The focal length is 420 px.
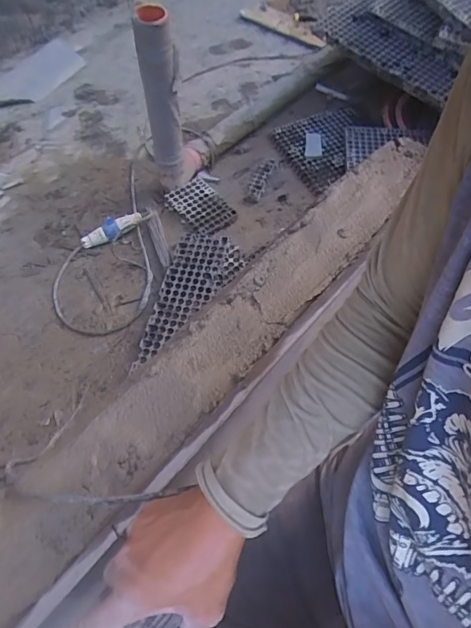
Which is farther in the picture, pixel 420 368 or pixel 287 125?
pixel 287 125

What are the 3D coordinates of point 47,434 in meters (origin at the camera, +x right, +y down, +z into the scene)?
(-0.465, 0.297, 1.030)

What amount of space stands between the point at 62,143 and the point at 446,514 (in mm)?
1828

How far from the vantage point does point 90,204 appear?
57.61 inches

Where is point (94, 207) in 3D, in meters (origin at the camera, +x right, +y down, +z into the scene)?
(-0.492, -0.373, 1.451)

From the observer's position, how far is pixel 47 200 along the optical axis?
57.71 inches

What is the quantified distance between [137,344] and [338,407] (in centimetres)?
87.7

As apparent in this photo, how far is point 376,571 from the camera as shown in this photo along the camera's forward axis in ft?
1.154

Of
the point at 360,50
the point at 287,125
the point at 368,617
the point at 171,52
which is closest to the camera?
the point at 368,617

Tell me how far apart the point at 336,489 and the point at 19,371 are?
0.959 metres

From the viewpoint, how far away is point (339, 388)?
343 millimetres

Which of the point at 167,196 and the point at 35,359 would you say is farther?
the point at 167,196

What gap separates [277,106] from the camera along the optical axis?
1.588 meters

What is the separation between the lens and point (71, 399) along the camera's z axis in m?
1.081

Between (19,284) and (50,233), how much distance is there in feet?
0.702

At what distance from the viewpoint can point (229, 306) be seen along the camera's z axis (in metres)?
0.545

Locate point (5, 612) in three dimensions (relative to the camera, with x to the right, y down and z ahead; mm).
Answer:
(-209, 272, 379)

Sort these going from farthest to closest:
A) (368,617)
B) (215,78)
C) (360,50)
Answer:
(215,78), (360,50), (368,617)

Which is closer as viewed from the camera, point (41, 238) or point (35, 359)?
point (35, 359)

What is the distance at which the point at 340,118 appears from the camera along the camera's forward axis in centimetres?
161.2

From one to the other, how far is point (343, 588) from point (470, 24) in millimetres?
1530

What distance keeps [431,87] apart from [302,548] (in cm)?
136.9

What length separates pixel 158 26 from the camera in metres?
1.016
